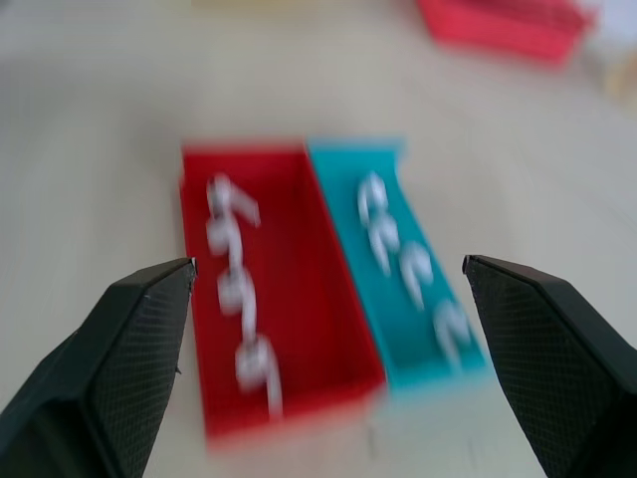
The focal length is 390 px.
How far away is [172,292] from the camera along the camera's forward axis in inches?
3.45

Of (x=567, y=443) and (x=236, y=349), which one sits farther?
(x=236, y=349)

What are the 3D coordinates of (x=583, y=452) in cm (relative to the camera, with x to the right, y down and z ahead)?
(4.3, 3.4, 6.1)

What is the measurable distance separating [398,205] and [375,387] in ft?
0.415

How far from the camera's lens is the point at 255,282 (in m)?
0.224

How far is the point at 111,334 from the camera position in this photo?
0.204 ft

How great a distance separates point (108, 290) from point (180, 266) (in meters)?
0.023

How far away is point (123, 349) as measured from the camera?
0.063 m

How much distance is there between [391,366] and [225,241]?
0.113 metres

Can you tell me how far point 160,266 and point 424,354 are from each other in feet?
0.481

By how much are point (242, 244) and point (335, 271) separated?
0.195 feet

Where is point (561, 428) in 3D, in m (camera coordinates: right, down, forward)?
(0.042, 0.032, 0.065)

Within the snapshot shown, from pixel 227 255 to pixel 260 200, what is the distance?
4.8cm

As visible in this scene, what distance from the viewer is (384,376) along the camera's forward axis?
0.177m

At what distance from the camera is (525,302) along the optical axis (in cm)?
7.6

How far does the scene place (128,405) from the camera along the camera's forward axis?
6.4 centimetres

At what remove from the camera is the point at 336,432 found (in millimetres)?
189

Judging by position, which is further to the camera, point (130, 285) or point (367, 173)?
point (367, 173)

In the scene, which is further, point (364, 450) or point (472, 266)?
point (364, 450)

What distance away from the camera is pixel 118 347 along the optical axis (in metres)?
0.062

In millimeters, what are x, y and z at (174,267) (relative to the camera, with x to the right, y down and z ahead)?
(-32, 7, 92)

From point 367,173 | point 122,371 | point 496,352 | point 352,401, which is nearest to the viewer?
point 122,371

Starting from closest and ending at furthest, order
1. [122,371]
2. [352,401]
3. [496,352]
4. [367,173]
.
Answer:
1. [122,371]
2. [496,352]
3. [352,401]
4. [367,173]
